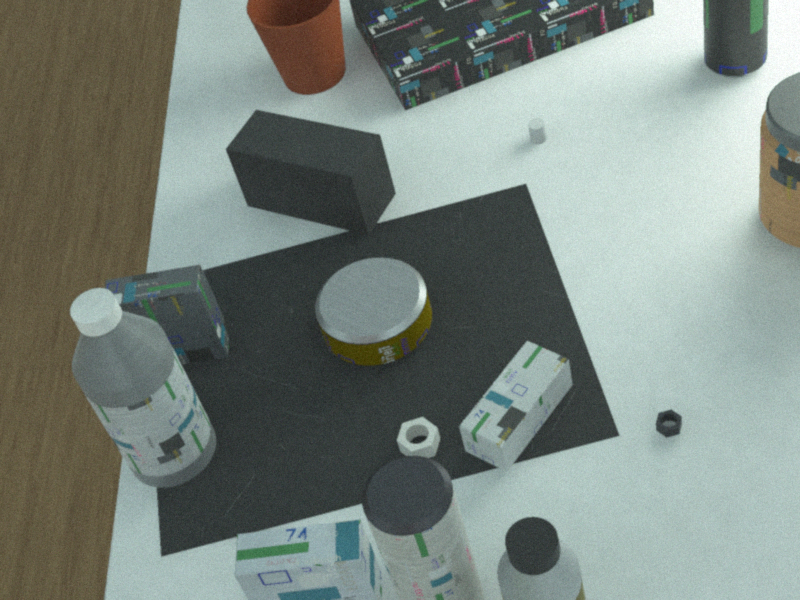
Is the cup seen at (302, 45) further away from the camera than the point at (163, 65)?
nope
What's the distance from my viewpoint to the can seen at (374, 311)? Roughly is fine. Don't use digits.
nine hundred seventy-one millimetres
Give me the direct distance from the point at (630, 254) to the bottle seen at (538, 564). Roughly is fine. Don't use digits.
three hundred fifty-two millimetres
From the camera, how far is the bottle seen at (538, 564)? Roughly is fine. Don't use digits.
seven hundred twenty-three millimetres
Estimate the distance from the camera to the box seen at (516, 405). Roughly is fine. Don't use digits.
eight hundred ninety-five millimetres
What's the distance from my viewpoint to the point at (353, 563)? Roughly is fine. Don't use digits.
eight hundred one millimetres
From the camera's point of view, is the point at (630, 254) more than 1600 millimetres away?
nope
